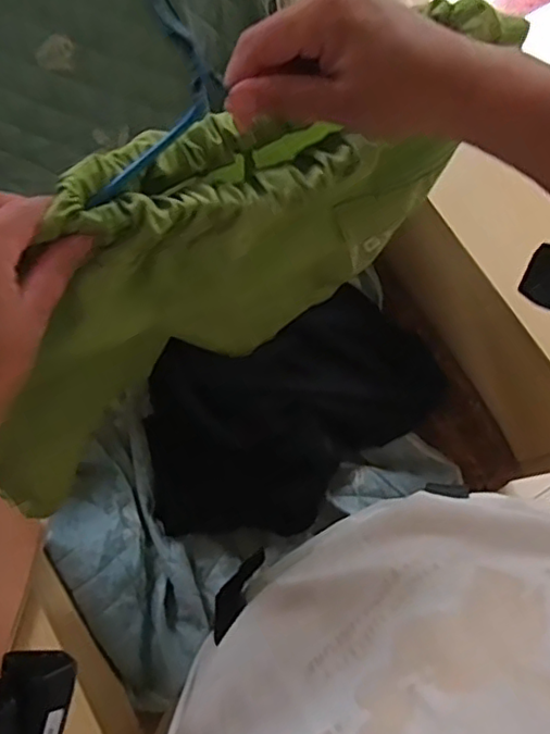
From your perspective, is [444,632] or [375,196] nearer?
[444,632]

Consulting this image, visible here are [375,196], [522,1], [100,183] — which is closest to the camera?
[100,183]

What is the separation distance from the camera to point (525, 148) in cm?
28.9

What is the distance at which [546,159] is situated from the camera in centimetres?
29.2

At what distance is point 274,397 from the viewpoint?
2.614 feet

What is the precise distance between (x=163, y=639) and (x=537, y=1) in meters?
1.518

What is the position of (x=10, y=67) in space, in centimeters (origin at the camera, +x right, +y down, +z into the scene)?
(-29.4, -33.2, 69.8)

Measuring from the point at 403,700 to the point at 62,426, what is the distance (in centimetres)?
40.8

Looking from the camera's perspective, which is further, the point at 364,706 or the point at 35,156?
the point at 35,156

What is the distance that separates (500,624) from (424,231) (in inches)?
24.31

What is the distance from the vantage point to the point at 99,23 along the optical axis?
0.716m

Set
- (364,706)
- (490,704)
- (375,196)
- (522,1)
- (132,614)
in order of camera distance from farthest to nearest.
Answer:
(522,1), (132,614), (375,196), (364,706), (490,704)

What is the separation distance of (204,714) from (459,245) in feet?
1.888

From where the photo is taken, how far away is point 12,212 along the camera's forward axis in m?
0.272

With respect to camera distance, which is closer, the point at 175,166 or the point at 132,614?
the point at 175,166

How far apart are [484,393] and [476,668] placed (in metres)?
0.702

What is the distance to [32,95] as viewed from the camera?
72.5cm

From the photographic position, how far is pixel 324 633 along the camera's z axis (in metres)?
0.327

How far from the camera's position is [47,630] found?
24.93 inches

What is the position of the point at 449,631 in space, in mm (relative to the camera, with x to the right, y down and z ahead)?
(68, 103, 258)

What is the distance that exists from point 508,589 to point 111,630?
0.600 metres

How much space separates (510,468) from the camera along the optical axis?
893 millimetres

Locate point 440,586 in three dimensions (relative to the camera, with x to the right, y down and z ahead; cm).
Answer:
(7.2, 9.5, 28.8)
